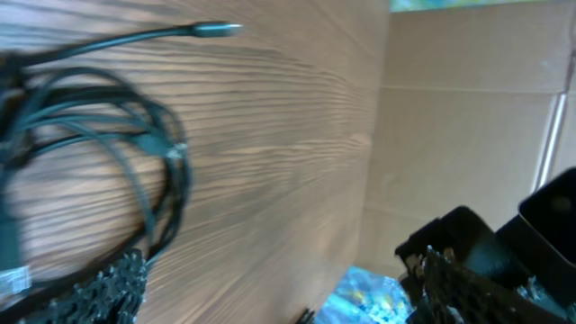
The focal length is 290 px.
[request] How far from the camera would you say the point at (323, 195) is in centimetres?
[reply] 60.4
[request] What depth does the camera see the point at (50, 272) at in centimetres?
[reply] 18.2
[request] Find the distance between the point at (50, 272) and the point at (481, 24). I need it in centimetres.
[reply] 97.7
[request] From the camera's viewpoint, is the point at (481, 24) closer in than the point at (319, 42)? True or false?
[reply] false
[request] What is the depth value of the point at (67, 273) in centimetres?
[reply] 19.0
[request] Which sits further from the lens, the point at (433, 234) or the point at (373, 256)?
[reply] point at (373, 256)
[request] For the log: distance between the point at (319, 42) and the point at (373, 256) in centimetres?
[reply] 74.9
[request] Please give distance of the point at (433, 234) from the point at (67, 273). I need it in centimetres.
[reply] 25.2
